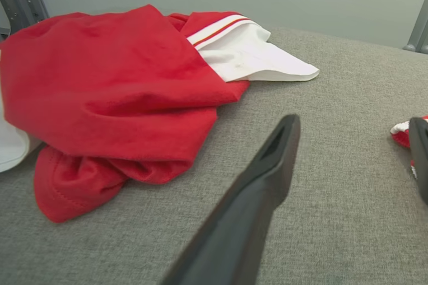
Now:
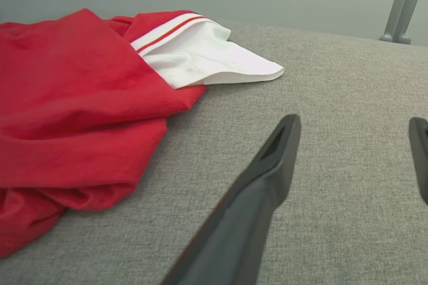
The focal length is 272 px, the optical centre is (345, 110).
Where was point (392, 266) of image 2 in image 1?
[417, 258]
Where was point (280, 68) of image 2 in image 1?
[316, 70]
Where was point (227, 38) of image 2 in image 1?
[267, 39]
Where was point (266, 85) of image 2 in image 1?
[302, 85]
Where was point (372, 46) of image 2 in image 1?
[399, 55]
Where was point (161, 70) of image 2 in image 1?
[213, 64]
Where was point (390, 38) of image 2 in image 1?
[413, 48]
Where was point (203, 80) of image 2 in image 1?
[248, 76]
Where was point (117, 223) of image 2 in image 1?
[172, 197]
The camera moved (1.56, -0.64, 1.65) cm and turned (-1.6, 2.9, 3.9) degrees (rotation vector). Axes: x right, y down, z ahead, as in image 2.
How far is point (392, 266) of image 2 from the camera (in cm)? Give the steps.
Match in image 1: (417, 258)
Lens distortion: small
Without the rotation = (417, 258) rotated by (1.6, -2.9, -3.9) degrees = (411, 242)
Disparity in y = 242 - 266 = -24 px
Pixels from centre = 242 - 110 = 132 px
Depth = (focal length × move down - pixels from centre × move ahead) / disparity = (272 × (-0.64) - 132 × 1.65) / (-24) = (-174.08 - 217.8) / (-24) = -391.88 / (-24) = 16.3 cm
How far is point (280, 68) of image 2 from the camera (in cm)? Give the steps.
Match in image 1: (316, 70)
Lens distortion: small
Without the rotation = (316, 70) rotated by (1.6, -2.9, -3.9) degrees = (299, 64)
Disparity in x = 299 - 280 = 19 px
Pixels from centre = 299 - 345 = -46 px
Depth = (focal length × move right - pixels from centre × move ahead) / disparity = (272 × 1.56 - (-46) × 1.65) / 19 = (424.32 - (-75.9)) / 19 = 500.22 / 19 = 26.3 cm
